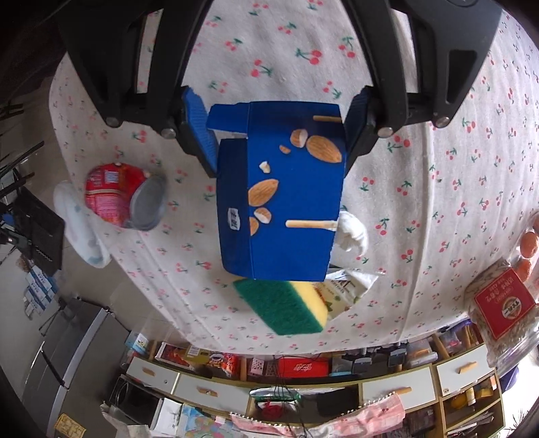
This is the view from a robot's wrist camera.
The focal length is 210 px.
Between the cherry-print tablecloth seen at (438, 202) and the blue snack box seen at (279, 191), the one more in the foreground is the blue snack box.
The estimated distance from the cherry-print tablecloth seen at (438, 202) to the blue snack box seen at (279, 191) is 145 mm.
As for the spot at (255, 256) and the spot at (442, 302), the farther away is the spot at (442, 302).
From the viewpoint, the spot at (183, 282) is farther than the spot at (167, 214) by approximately 48 mm.
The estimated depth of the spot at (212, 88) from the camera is 129 mm.
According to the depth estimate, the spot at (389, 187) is 145 mm from the camera.
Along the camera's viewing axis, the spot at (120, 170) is 143 mm out.
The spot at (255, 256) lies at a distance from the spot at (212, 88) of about 124 mm.
